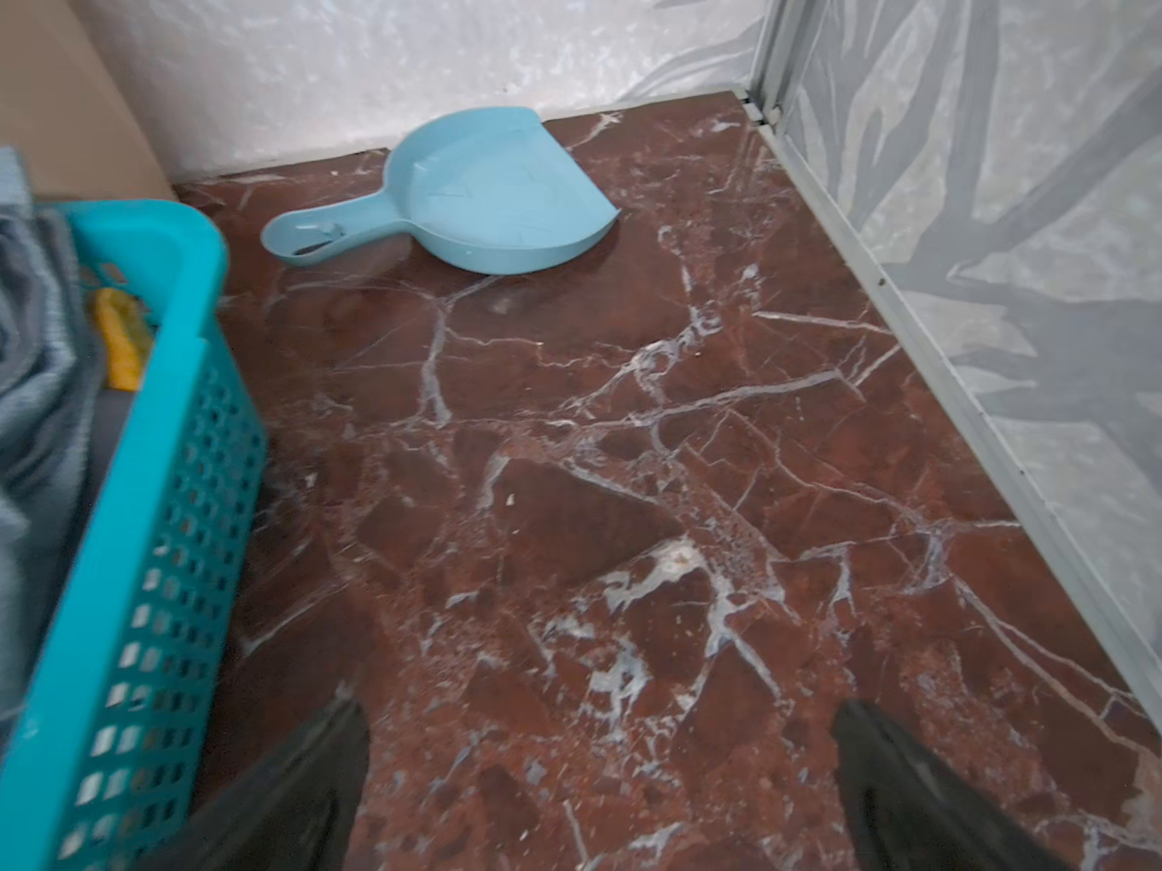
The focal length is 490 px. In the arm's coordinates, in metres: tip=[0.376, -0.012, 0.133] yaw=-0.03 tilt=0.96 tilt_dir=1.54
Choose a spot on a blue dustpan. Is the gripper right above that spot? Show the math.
Blue dustpan: pixel (481, 205)
Spot straight below the gripper: (602, 720)
Gap right in the image ~ -0.084 m
Gap up in the image ~ 0.288 m
Image right, in the arm's axes = (cos(yaw), sin(yaw)) = (cos(-0.03), sin(-0.03)) = (1.000, -0.030)
Image up, in the arm's axes = (-sin(yaw), cos(yaw)) = (0.030, 1.000)
Move = gap right * image right + gap up * image up = -0.084 * (1.000, -0.030) + 0.288 * (0.030, 1.000) = (-0.075, 0.291) m
New position = tip + move = (0.376, -0.012) + (-0.075, 0.291) = (0.301, 0.279) m
Distance to move = sqrt((-0.075)**2 + 0.291**2) = 0.301 m
Lined up (within 0.02 m)? 0.301 >= 0.02, so no
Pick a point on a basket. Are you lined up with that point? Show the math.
Basket: pixel (136, 528)
Spot straight below the gripper: (602, 720)
Gap right in the image ~ -0.132 m
Gap up in the image ~ 0.043 m
Image right, in the arm's axes = (cos(yaw), sin(yaw)) = (cos(-0.03), sin(-0.03)) = (1.000, -0.030)
Image up, in the arm's axes = (-sin(yaw), cos(yaw)) = (0.030, 1.000)
Move = gap right * image right + gap up * image up = -0.132 * (1.000, -0.030) + 0.043 * (0.030, 1.000) = (-0.131, 0.047) m
New position = tip + move = (0.376, -0.012) + (-0.131, 0.047) = (0.245, 0.035) m
Distance to move = sqrt((-0.131)**2 + 0.047**2) = 0.139 m
Lined up (within 0.02 m)? 0.139 >= 0.02, so no
